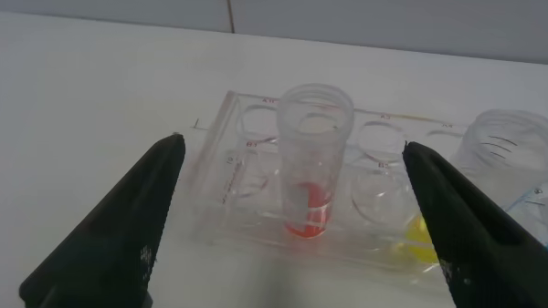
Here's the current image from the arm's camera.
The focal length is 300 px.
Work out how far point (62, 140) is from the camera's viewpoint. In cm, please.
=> Looks like 27.9 centimeters.
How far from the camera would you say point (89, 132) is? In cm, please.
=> About 28.3 centimeters.
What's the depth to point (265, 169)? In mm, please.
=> 245 millimeters, roughly.
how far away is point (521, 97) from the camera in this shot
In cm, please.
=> It's about 28.7 centimeters away.
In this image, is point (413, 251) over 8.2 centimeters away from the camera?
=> Yes
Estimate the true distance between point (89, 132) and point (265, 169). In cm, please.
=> 17.9 centimeters or so.
